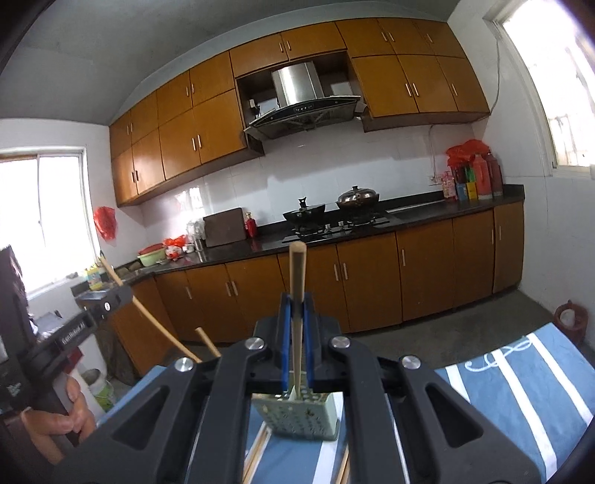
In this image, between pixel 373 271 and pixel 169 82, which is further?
pixel 169 82

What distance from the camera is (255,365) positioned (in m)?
0.072

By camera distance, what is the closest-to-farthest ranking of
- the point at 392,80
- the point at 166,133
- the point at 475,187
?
1. the point at 392,80
2. the point at 475,187
3. the point at 166,133

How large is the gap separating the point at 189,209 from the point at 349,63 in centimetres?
199.0

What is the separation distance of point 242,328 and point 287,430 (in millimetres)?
1409

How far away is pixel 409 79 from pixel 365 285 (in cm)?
153.7

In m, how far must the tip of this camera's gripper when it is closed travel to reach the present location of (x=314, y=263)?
1.296

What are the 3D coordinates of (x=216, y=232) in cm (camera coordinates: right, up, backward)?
(-74.3, 9.7, -202.6)

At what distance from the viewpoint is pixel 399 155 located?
1.691 metres

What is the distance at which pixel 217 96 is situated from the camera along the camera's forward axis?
4.788 feet

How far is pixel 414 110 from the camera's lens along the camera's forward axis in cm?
127.0

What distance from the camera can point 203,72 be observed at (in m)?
1.420

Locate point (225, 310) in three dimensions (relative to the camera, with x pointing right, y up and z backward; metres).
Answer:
(-0.531, -0.511, -1.609)

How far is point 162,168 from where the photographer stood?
1669 mm

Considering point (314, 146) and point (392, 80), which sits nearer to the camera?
point (392, 80)

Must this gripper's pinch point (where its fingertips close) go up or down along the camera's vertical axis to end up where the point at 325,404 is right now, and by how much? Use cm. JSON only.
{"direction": "down", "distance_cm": 19.2}

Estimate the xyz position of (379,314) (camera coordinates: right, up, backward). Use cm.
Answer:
(56.6, -48.9, -143.4)

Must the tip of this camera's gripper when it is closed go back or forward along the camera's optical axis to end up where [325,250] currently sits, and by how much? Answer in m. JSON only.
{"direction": "forward", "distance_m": 1.259}

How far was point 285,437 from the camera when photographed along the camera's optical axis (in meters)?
0.319

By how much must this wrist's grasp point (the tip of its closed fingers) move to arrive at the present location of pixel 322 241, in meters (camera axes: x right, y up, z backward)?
(0.154, 0.041, -1.250)

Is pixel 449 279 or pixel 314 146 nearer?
pixel 449 279

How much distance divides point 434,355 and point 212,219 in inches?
81.81

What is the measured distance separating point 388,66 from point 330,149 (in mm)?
869

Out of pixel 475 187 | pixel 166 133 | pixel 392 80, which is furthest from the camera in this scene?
pixel 166 133

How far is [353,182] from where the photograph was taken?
180.9cm

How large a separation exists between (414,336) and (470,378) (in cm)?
113.0

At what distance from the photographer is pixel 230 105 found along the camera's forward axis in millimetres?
1463
